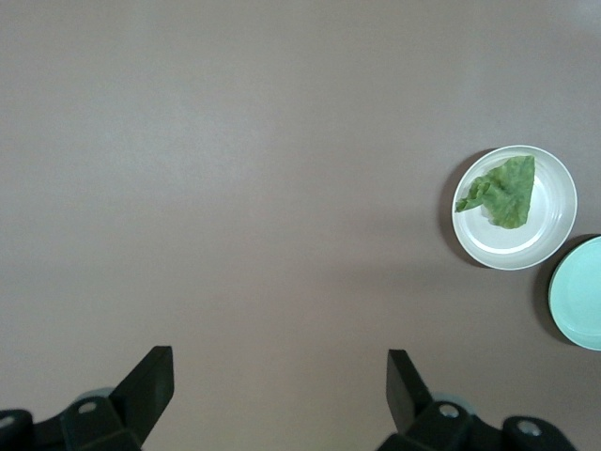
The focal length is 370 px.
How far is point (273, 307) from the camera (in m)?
0.616
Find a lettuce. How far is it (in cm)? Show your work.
Location: (505, 190)
Edges: (490, 216), (511, 158)
Size in pixels = √((511 - 490)² + (216 - 158)²) = 62 px
Real size ≈ 9.6 cm
Distance = focal length × real size / size in pixels = 370 × 9.6 / 62 = 57.3 cm
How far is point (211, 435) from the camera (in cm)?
64.8
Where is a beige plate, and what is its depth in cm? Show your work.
Location: (512, 245)
Edges: (452, 207), (577, 207)
Size in pixels = 577 - 452 = 125 px
Real size ≈ 19.7 cm
Distance = focal length × real size / size in pixels = 370 × 19.7 / 125 = 58.3 cm
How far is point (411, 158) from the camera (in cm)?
58.3
